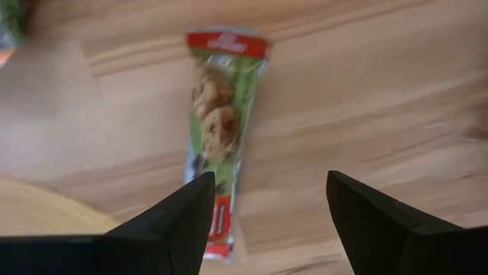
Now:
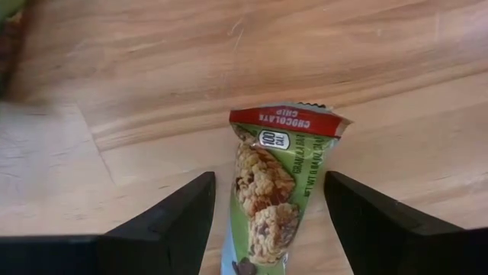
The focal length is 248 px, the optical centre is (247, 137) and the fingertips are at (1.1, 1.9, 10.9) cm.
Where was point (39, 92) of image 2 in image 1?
[50, 29]
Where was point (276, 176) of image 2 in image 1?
[220, 86]
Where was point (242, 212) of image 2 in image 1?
[197, 118]
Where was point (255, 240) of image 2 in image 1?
[205, 138]
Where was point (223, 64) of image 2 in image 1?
[188, 5]
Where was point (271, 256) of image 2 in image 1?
[218, 151]
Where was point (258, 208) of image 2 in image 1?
[207, 111]
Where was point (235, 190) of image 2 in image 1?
[192, 100]
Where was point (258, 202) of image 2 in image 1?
[207, 107]
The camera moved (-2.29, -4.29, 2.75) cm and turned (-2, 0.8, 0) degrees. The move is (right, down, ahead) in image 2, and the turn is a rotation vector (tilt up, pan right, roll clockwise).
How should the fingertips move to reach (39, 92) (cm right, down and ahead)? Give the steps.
Match in image 1: (50, 29)
Lens distortion: small
With the camera's turn undone = (50, 29) rotated by (2, -0.8, 0) degrees = (41, 17)
Shift in y = 17 − 92 = -75 px
Pixels from centre = 17 − 137 = -120 px
Depth = (focal length × move down − pixels from centre × move ahead) / shift = (248 × (-4.29) − (-120) × 2.75) / (-75) = (-1063.92 − (-330)) / (-75) = -733.92 / (-75) = 9.8 cm
Right of the camera = (x − centre x) × depth / focal length = (39 − 247) × 9.8 / 248 = -8.2 cm
Down from the camera = (y − centre y) × depth / focal length = (92 − 137) × 9.8 / 248 = -1.8 cm
Offset = (right, down, depth) − fingertips = (-8.2, -1.8, 9.8) − (1.1, 1.9, 10.9) = (-9.3, -3.7, -1.1) cm
Between the fingers? no
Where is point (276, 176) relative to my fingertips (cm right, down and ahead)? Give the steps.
Match in image 1: (220, 86)
Lens distortion: small
With the camera's turn undone = (220, 86) rotated by (2, -0.8, 0) degrees = (216, 77)
Shift in y = 77 − 176 = -99 px
Pixels from centre = 77 − 137 = -60 px
Depth = (focal length × move down − pixels from centre × move ahead) / shift = (248 × (-4.29) − (-60) × 2.75) / (-99) = (-1063.92 − (-165)) / (-99) = -898.92 / (-99) = 9.1 cm
Right of the camera = (x − centre x) × depth / focal length = (276 − 247) × 9.1 / 248 = 1.1 cm
Down from the camera = (y − centre y) × depth / focal length = (176 − 137) × 9.1 / 248 = 1.4 cm
Offset = (right, down, depth) − fingertips = (1.1, 1.4, 9.1) − (1.1, 1.9, 10.9) = (0.0, -0.5, -1.8) cm
Between the fingers? maybe
